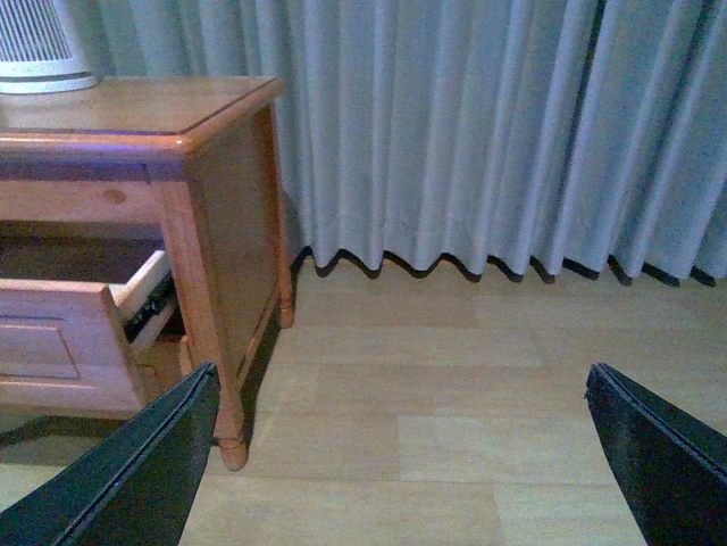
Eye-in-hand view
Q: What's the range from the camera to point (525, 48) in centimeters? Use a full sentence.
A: Point (525, 48) has a depth from the camera of 86.8 cm.
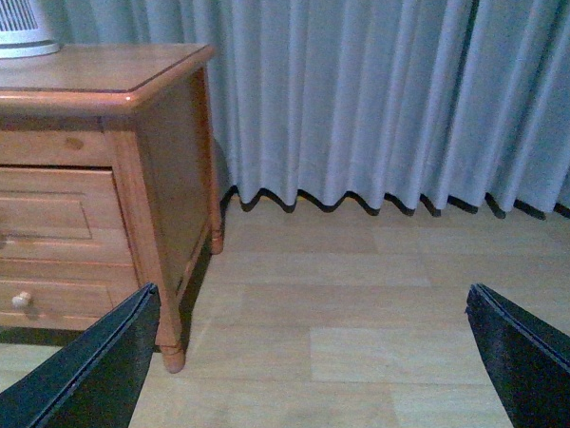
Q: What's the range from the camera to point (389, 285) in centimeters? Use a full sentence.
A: Point (389, 285) has a depth from the camera of 89.4 cm.
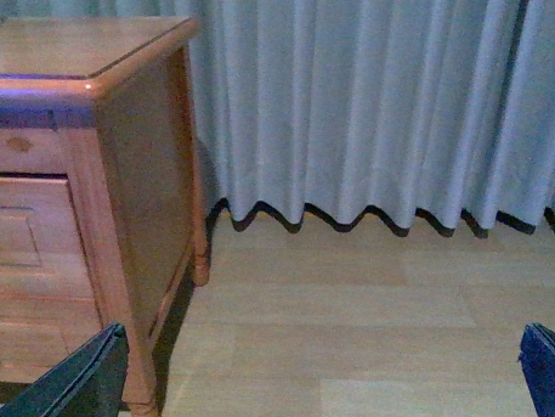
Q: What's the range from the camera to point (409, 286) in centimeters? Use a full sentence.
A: Point (409, 286) has a depth from the camera of 97.7 cm.
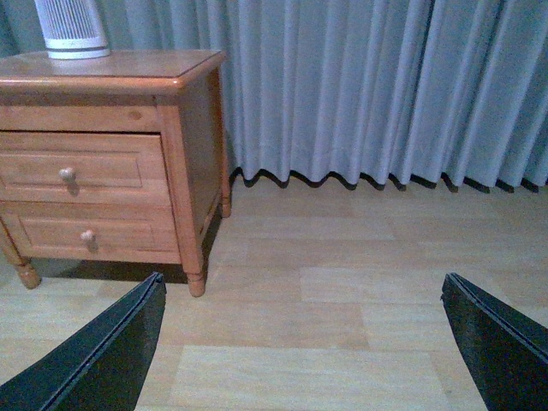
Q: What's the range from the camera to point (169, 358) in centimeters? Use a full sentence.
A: Point (169, 358) has a depth from the camera of 68.3 cm.
